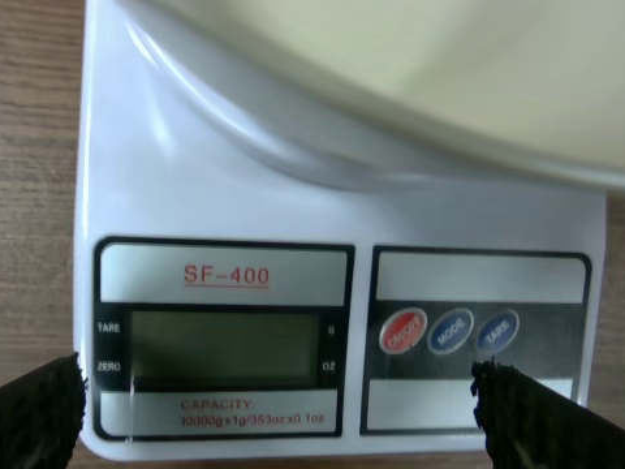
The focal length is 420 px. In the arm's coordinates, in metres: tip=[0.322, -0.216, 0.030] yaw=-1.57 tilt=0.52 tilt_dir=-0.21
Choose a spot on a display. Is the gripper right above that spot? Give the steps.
Display: pixel (223, 345)
Spot straight below the gripper: (277, 363)
Gap right in the image ≈ -0.015 m
Gap up in the image ≈ 0.005 m
Image right, in the arm's axes = (cos(yaw), sin(yaw)) = (cos(-1.57), sin(-1.57)) = (0.001, -1.000)
Image up, in the arm's axes = (-sin(yaw), cos(yaw)) = (1.000, 0.001)
Move = gap right · image right + gap up · image up = -0.015 · (0.001, -1.000) + 0.005 · (1.000, 0.001) = (0.005, 0.015) m
New position = tip + move = (0.322, -0.216) + (0.005, 0.015) = (0.327, -0.201) m
Distance to move = √(0.005² + 0.015²) = 0.016 m
Lined up (within 0.02 m)? 0.016 < 0.02, so yes
